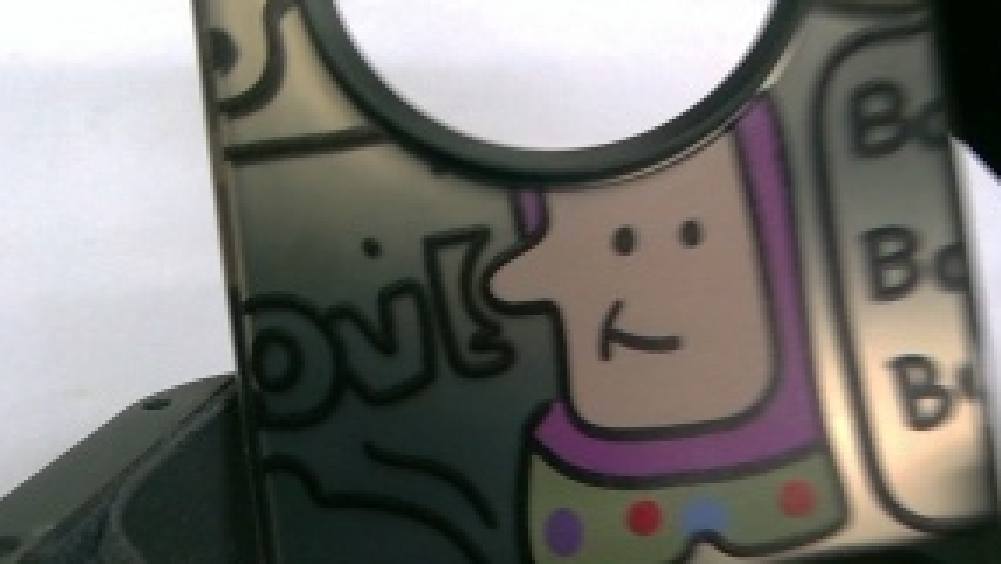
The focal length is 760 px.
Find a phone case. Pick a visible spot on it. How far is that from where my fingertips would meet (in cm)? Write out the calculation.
Where the fingertips would meet: at (625, 432), depth ≈ 11.2 cm
Phone case: at (610, 359), depth ≈ 7.6 cm
Ahead = object depth - fingertip depth = 7.6 - 11.2 = -3.6 cm
Right of the fingertips ≈ -0.5 cm
Down from the fingertips ≈ -0.9 cm
Total distance = √(ahead² + right² + down²) = √((-3.6)² + (-0.5)² + (-0.9)²) = 3.7 cm
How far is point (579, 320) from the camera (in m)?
0.08
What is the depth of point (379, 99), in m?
0.08
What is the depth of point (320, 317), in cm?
7.6
